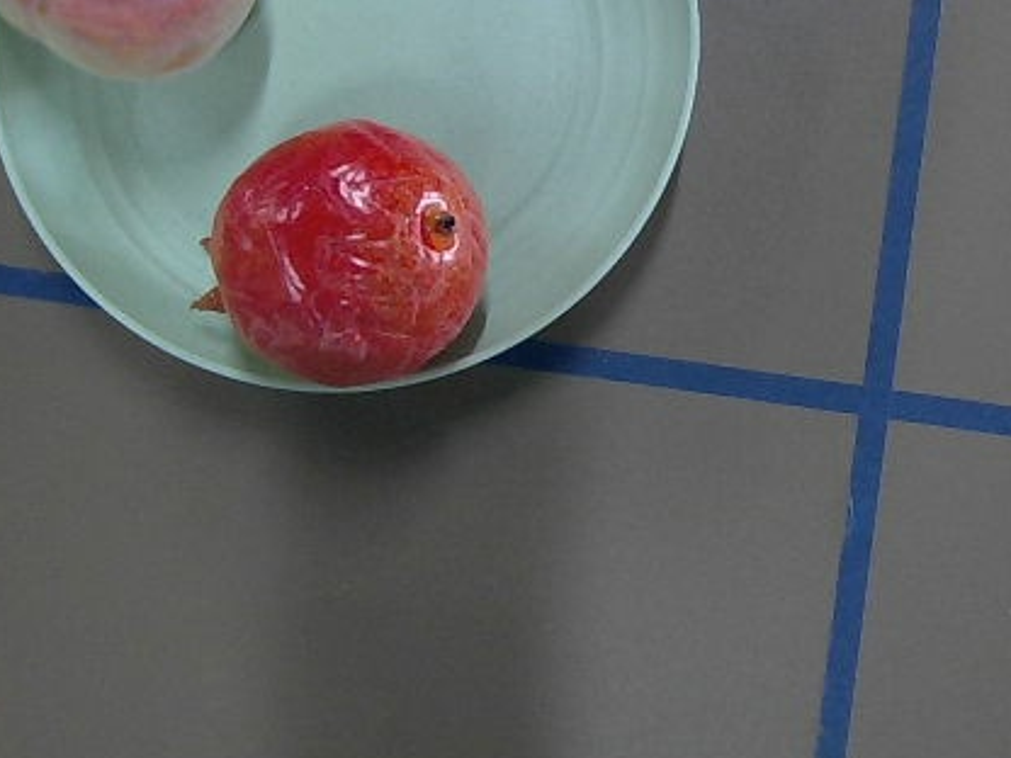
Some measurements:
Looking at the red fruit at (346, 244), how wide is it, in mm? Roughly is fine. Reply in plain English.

Around 77 mm, I'd say.

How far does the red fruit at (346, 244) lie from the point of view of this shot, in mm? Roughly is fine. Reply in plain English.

About 311 mm.

